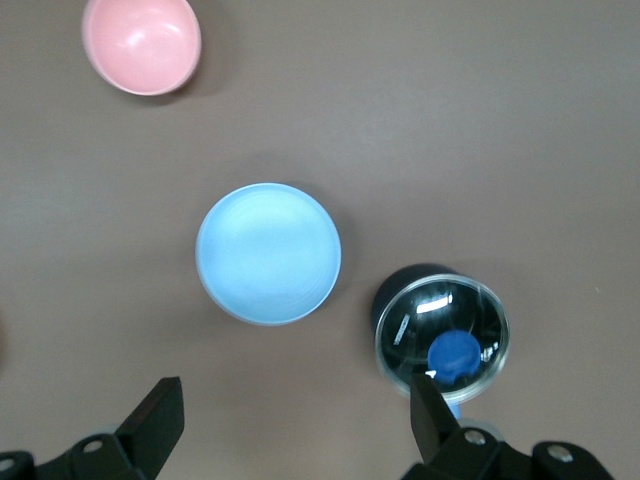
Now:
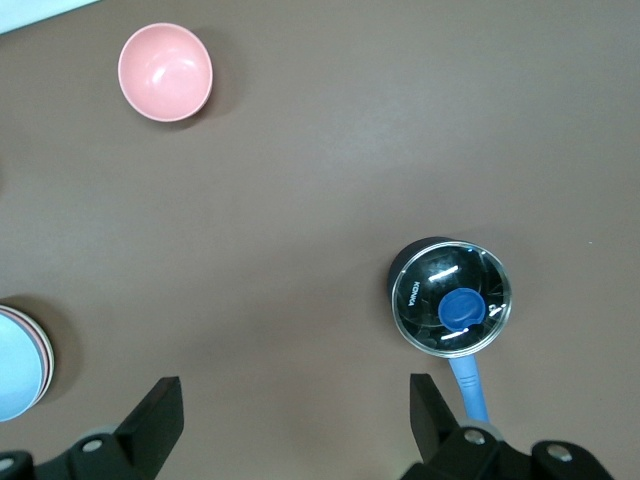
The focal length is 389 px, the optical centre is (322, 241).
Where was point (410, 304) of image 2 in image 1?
[396, 339]
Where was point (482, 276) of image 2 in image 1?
[479, 316]
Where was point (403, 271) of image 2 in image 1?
[393, 302]
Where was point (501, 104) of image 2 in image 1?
[523, 126]
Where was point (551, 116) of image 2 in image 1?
[575, 146]
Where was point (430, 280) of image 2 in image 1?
[422, 315]
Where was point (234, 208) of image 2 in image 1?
[208, 204]
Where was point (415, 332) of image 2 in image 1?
[396, 366]
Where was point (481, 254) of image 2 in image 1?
[480, 292]
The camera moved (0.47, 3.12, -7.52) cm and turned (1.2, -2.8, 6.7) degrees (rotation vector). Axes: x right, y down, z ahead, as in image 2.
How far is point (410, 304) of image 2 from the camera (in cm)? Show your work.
Same point in image 1: (396, 339)
Lens distortion: small
Without the rotation = (396, 339) rotated by (-1.2, 2.8, -6.7) degrees = (428, 338)
Shift in y = 338 - 304 = 34 px
Pixels from centre = 338 - 241 = 97 px
Depth = (focal length * move down - pixels from centre * move ahead) / shift = (389 * 3.12 - 97 * (-7.52)) / 34 = (1213.68 - (-729.44)) / 34 = 1943.12 / 34 = 57.2 cm
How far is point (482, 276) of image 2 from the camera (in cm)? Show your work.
Same point in image 1: (479, 316)
Lens distortion: small
Without the rotation = (479, 316) rotated by (-1.2, 2.8, -6.7) degrees = (511, 306)
Shift in y = 306 - 276 = 30 px
Pixels from centre = 306 - 241 = 65 px
Depth = (focal length * move down - pixels from centre * move ahead) / shift = (389 * 3.12 - 65 * (-7.52)) / 30 = (1213.68 - (-488.8)) / 30 = 1702.48 / 30 = 56.7 cm
